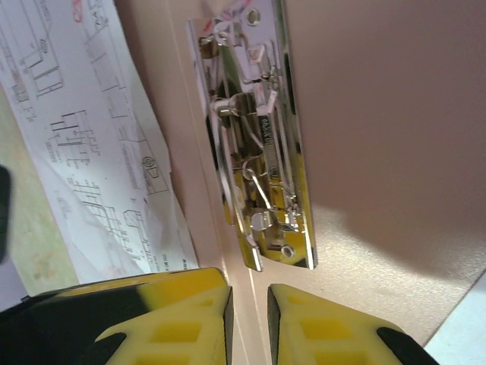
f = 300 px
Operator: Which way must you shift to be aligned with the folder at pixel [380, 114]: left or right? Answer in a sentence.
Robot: Aligning the TCP with the folder at pixel [380, 114] requires a shift to the right.
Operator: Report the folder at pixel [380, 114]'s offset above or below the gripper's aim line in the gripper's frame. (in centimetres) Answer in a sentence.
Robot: Measured in the wrist cam image, the folder at pixel [380, 114]'s vertical distance from the end effector's aim line is 5.4 cm up.
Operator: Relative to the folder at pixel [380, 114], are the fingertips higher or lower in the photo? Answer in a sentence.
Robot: In the photo, the fingertips appear lower than the folder at pixel [380, 114].
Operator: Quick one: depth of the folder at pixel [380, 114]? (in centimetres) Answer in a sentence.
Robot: Measured from the camera, the folder at pixel [380, 114] is 8.6 cm away.
